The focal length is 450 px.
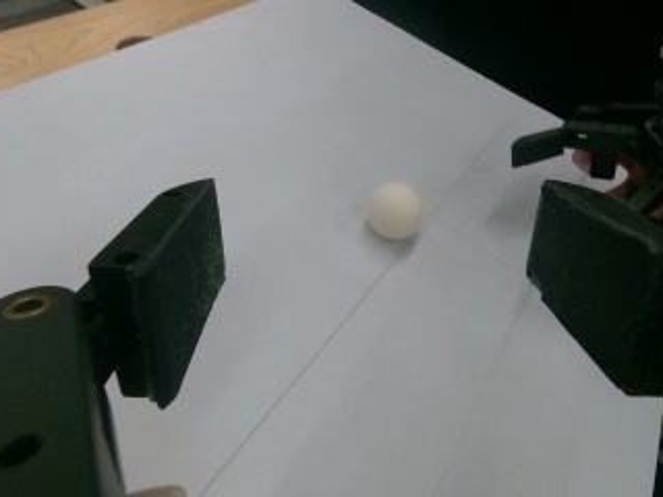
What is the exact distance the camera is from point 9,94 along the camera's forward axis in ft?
1.113

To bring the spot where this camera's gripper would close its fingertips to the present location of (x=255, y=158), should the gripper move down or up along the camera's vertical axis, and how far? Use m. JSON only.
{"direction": "up", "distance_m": 0.065}

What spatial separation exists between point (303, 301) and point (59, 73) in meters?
0.277

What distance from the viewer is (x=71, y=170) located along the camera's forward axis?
12.01 inches

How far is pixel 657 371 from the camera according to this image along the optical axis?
7.8 centimetres

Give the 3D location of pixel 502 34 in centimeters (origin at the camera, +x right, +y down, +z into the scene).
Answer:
(35.7, -44.8, 92.2)

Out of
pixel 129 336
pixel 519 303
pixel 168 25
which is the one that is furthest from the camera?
pixel 168 25

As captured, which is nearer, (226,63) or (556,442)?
(556,442)

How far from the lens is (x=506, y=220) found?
37.0 centimetres

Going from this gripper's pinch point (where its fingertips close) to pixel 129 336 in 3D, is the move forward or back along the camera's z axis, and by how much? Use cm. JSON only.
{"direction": "back", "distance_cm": 3.0}

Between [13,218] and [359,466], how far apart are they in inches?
9.70

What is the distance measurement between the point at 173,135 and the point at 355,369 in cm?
22.3

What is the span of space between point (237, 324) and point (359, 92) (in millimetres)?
276

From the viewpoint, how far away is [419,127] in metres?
0.425

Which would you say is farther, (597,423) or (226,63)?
(226,63)

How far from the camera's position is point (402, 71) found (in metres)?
0.480

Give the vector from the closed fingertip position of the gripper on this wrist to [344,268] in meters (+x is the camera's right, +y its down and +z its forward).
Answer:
(0.001, 0.018, 0.196)

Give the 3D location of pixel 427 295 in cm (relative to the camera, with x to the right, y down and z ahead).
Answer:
(6.6, 3.2, 30.5)

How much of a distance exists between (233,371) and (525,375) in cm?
18.2

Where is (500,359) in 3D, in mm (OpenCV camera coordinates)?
(109, 72, 286)

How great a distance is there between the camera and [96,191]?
0.299 meters

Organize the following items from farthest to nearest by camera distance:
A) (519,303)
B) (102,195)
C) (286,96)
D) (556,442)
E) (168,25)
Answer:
(168,25) > (286,96) > (519,303) > (102,195) > (556,442)

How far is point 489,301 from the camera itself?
313mm

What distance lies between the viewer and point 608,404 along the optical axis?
0.282 metres

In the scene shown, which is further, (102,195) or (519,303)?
(519,303)

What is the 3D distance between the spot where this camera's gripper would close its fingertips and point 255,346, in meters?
0.168

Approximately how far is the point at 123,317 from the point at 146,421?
0.560 feet
